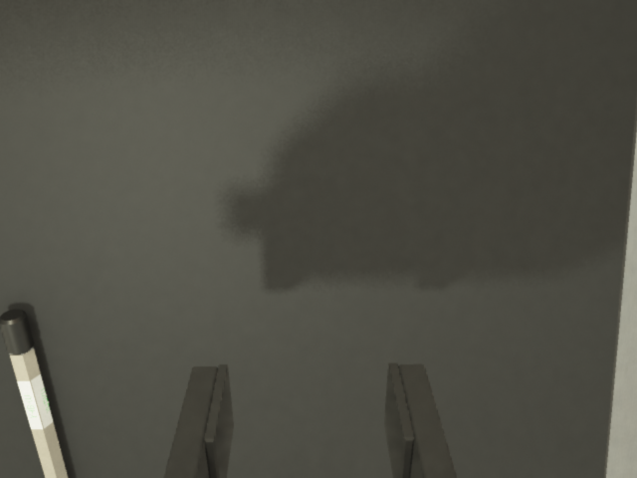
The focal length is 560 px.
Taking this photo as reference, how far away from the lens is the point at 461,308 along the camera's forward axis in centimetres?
19.8

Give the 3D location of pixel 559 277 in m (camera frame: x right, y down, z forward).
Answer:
(0.082, 0.013, 0.193)

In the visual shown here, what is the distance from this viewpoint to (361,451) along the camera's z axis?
0.753 feet

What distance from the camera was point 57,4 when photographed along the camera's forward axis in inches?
5.88

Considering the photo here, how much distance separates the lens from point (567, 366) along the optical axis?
0.694 feet

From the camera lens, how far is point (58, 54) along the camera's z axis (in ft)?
0.509

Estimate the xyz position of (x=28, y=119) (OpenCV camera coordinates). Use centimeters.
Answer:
(-8.7, -3.6, 16.3)

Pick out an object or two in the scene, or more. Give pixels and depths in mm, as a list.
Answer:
- pencil [32, 390]: 200 mm

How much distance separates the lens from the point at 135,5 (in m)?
0.150

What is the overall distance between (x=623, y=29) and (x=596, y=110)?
2.2cm

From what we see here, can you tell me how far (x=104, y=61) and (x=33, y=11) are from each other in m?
0.022

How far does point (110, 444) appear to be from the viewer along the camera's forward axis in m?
0.225

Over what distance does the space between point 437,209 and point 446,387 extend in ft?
0.247

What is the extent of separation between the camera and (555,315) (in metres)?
0.201

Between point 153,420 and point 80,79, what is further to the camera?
point 153,420

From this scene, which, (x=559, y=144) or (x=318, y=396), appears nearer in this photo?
(x=559, y=144)

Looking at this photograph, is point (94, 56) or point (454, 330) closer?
point (94, 56)

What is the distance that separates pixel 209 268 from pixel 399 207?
2.63 inches
